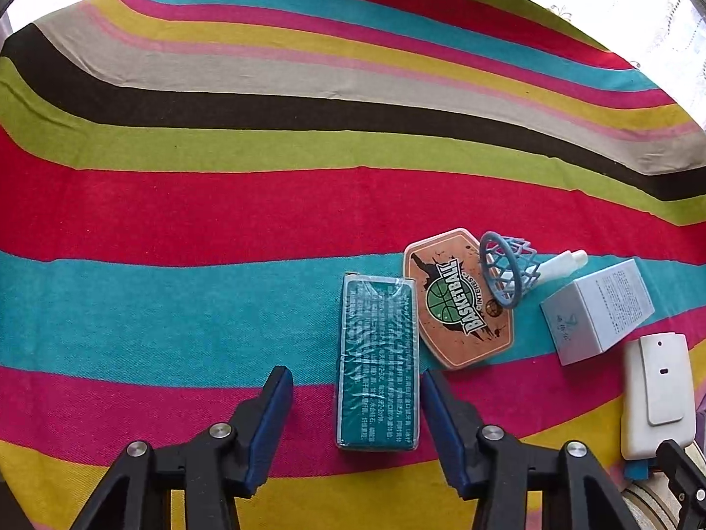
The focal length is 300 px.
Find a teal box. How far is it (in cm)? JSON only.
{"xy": [378, 389], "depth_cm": 10.5}
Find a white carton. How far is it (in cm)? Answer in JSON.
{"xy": [599, 307], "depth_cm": 12.1}
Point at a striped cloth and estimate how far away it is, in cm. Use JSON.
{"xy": [190, 149], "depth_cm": 16.5}
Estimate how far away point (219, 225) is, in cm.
15.5
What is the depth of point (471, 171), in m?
0.198
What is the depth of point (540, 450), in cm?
6.9
